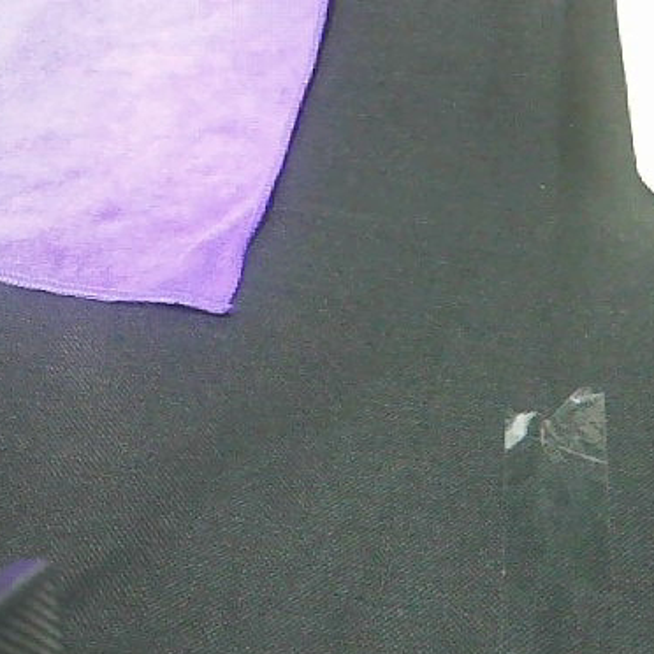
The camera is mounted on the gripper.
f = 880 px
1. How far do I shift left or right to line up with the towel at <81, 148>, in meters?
Left 0.153 meters.
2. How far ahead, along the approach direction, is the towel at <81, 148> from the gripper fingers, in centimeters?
38.6 centimeters.
